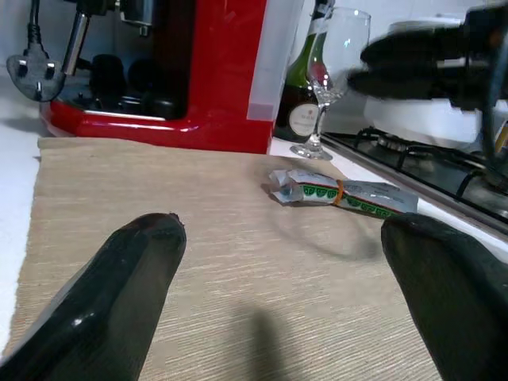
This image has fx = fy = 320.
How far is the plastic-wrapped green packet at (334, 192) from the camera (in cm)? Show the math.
Physical span ≈ 13.5 cm
Edge pixels: (272, 183), (416, 205)
Apparent span = sqrt((416 - 272)^2 + (205 - 183)^2) = 146 px
Depth = focal length * physical span / apparent span = 320 * 13.5 / 146 = 29.6 cm
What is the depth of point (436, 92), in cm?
23.5
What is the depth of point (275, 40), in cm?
34.4
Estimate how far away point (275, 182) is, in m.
0.302
